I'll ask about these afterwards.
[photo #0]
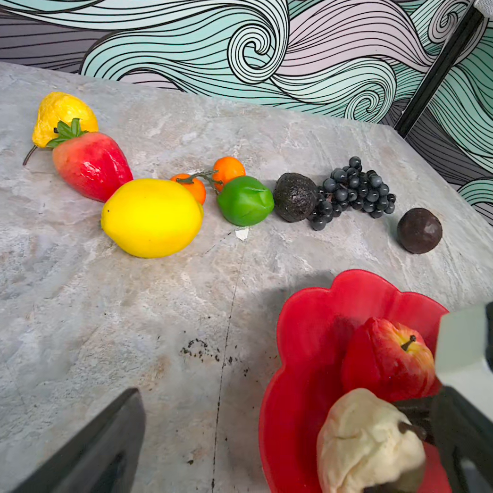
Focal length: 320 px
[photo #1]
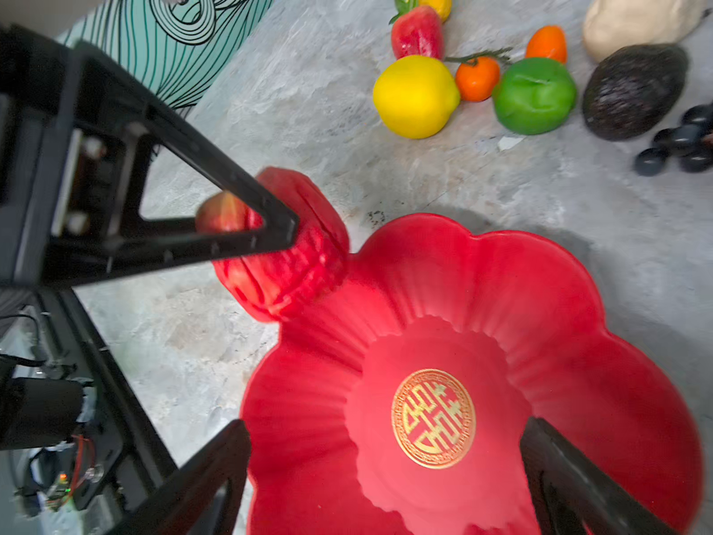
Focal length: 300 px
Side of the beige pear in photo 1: right.
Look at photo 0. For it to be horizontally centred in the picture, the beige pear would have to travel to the left.
